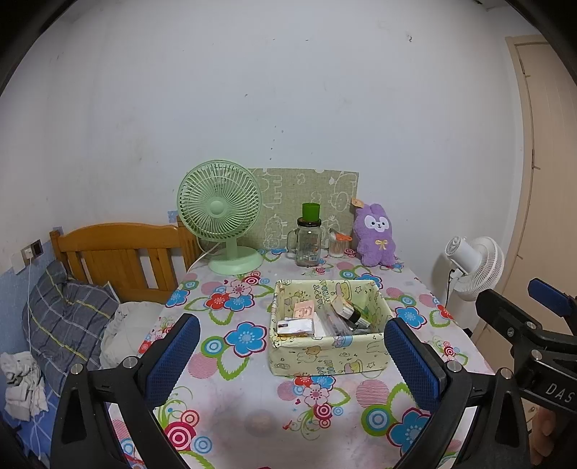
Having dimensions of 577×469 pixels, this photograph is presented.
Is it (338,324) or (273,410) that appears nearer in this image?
(273,410)

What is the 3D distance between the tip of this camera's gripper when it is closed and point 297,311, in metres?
0.283

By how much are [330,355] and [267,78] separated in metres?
0.774

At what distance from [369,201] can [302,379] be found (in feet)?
2.109

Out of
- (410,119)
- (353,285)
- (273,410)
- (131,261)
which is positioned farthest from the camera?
(131,261)

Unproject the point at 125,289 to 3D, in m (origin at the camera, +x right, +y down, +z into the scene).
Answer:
(-0.760, 0.172, 0.805)

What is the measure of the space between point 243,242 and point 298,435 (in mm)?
659

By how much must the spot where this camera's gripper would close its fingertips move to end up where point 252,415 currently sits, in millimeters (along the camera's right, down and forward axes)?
(-55, 202, 126)

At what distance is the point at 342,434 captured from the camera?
0.738 feet

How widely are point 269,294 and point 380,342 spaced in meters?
0.318

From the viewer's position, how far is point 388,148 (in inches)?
26.60

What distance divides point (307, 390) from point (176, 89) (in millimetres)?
917

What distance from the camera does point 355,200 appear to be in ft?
2.418

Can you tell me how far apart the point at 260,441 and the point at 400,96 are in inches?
39.64

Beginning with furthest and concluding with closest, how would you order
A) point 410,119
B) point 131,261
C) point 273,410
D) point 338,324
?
point 131,261 → point 410,119 → point 338,324 → point 273,410

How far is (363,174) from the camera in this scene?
71.5 cm

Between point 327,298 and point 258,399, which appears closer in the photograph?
point 258,399

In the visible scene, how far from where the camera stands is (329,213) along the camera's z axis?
0.767 meters

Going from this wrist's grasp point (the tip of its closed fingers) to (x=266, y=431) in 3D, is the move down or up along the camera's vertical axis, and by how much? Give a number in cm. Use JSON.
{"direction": "down", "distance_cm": 21.4}

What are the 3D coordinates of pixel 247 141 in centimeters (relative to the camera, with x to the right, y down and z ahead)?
(-13.9, -35.8, 64.9)

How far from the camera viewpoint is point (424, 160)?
691 mm

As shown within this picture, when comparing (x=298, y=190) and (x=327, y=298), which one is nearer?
(x=327, y=298)

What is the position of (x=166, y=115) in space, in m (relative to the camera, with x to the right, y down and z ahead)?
(-0.431, -0.476, 0.574)

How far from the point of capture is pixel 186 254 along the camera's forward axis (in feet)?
2.456

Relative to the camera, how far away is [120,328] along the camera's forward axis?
48.2cm

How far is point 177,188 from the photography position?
0.688m

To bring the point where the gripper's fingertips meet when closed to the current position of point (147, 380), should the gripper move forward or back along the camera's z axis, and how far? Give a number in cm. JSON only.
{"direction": "back", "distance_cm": 7.4}
